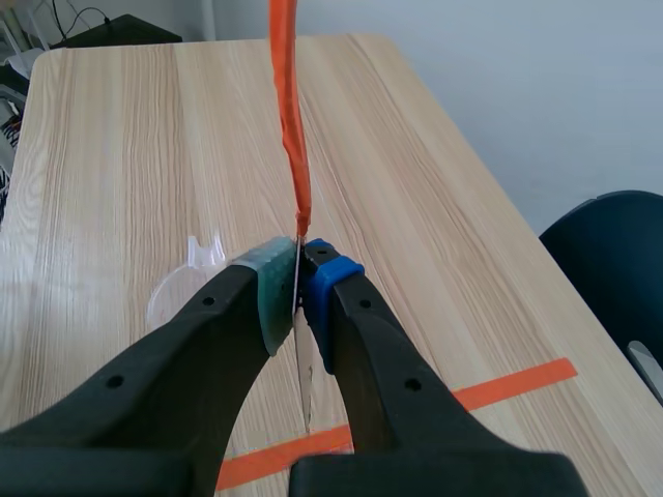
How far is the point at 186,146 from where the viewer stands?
1.769ft

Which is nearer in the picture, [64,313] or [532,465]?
[532,465]

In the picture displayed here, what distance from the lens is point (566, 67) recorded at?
0.836 m

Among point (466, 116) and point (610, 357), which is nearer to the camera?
point (610, 357)

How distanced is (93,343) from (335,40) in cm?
63.8

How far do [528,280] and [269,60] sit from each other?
1.742 ft

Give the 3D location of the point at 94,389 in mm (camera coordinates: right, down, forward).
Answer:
(-37, 22, 61)

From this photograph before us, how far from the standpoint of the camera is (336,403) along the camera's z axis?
36.0 centimetres

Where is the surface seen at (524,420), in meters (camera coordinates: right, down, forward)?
(0.172, 0.161, 0.370)

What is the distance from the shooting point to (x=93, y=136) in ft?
1.746

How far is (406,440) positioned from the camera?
0.184 ft

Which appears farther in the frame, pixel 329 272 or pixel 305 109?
pixel 305 109

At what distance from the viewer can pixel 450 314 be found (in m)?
0.429

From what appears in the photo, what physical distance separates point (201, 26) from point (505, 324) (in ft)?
4.186

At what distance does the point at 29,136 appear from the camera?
0.519 metres

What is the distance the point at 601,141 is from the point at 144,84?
36.02 inches

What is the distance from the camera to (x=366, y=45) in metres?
0.746
